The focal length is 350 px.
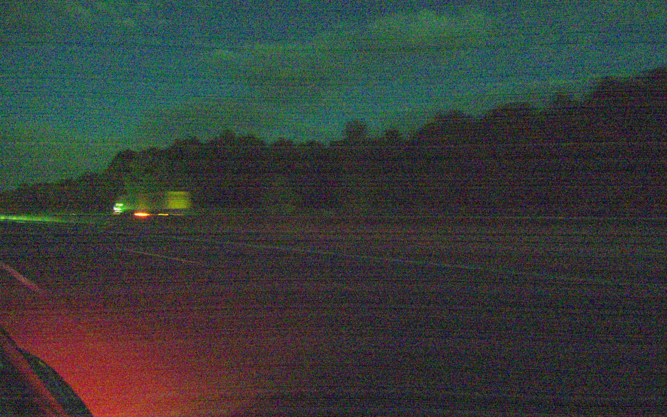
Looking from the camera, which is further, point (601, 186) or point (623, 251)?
point (601, 186)

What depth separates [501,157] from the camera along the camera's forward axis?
51355mm

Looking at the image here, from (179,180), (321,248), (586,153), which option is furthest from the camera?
(179,180)

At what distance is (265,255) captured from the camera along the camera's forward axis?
11013 millimetres

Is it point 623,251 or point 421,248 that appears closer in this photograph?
point 623,251

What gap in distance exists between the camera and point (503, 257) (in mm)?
8946

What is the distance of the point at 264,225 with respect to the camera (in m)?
15.5

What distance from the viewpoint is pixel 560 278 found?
22.8 feet

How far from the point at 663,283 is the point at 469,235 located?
399 cm

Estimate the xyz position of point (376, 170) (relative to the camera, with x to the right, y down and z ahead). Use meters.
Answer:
(9.47, -7.07, 67.97)

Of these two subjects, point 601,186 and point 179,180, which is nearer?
point 601,186

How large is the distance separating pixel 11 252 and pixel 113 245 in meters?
3.27

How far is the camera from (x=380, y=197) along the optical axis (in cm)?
5259

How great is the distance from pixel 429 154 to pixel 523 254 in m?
51.4

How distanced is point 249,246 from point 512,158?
49.6 m

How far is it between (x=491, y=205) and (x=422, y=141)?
1806cm

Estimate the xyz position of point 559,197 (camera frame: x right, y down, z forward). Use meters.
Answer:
(32.25, -1.37, 48.38)

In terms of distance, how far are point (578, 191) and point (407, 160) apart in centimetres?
2484

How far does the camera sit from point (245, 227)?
16454 millimetres

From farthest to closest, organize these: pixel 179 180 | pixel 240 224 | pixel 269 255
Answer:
pixel 179 180, pixel 240 224, pixel 269 255

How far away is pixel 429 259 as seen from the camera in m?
9.80

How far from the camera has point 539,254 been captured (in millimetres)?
8462

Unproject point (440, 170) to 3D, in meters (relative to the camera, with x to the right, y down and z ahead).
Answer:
(18.39, -5.85, 56.91)
